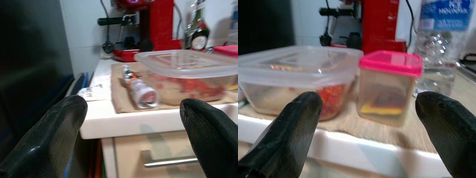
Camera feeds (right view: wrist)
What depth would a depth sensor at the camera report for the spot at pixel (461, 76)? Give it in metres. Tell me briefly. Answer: 0.365 metres or so.
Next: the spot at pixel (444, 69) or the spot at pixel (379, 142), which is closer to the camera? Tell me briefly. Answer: The spot at pixel (379, 142) is nearer.
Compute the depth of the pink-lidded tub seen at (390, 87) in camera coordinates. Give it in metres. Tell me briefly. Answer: Approximately 0.151 metres.
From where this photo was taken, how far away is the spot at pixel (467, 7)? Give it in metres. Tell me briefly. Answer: Around 0.176 metres.
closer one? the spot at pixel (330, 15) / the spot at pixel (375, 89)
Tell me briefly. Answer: Pretty sure it's the spot at pixel (375, 89).
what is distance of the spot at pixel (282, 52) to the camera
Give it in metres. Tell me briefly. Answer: I'd estimate 0.256 metres.
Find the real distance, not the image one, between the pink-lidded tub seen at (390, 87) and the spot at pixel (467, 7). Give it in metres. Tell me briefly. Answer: I get 0.136 metres.
